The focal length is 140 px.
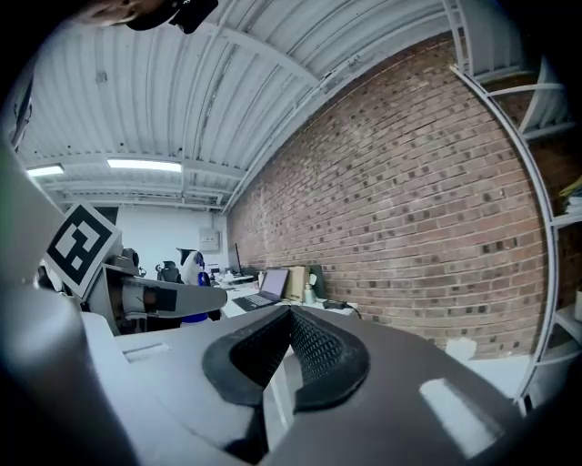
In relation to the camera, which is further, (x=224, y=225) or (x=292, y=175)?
(x=224, y=225)

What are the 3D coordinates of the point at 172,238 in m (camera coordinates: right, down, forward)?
(-2.853, 0.116, 2.671)

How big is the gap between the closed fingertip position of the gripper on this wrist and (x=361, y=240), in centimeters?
84.2

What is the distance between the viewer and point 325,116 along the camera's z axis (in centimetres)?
103.5

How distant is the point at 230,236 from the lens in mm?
3194

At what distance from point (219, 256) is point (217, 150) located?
8.033ft

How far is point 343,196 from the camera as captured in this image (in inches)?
36.54

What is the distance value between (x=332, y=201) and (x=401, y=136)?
64.1 cm

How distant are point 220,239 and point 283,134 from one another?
2923mm

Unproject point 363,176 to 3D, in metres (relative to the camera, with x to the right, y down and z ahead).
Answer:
(0.470, -0.376, 0.807)

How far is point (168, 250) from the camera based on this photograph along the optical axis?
8.426 feet

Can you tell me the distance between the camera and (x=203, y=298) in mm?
119

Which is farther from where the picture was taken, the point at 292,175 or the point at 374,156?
the point at 292,175

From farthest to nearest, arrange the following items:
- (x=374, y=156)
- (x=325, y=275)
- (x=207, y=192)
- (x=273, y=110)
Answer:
(x=207, y=192)
(x=273, y=110)
(x=325, y=275)
(x=374, y=156)

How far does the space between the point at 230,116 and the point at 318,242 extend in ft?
5.930

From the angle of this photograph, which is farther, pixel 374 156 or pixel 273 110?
pixel 273 110

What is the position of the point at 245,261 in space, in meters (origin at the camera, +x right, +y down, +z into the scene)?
(-0.816, 0.507, 2.346)

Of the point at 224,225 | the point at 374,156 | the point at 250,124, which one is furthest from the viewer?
the point at 224,225

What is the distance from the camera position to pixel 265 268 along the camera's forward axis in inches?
70.20

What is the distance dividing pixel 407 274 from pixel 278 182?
1.506 m

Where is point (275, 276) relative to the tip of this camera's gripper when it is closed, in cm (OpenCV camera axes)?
(-13.2, 30.2, 99.3)

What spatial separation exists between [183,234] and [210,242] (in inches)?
27.97

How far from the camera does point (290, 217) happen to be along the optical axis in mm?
1387

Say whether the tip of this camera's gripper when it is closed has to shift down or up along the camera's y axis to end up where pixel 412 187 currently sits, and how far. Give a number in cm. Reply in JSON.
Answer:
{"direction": "up", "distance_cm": 29.7}

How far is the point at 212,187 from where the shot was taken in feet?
8.505

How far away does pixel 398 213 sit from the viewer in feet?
2.117

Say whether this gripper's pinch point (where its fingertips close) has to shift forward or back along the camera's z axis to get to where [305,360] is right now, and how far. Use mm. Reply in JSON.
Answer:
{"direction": "back", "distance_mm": 28}
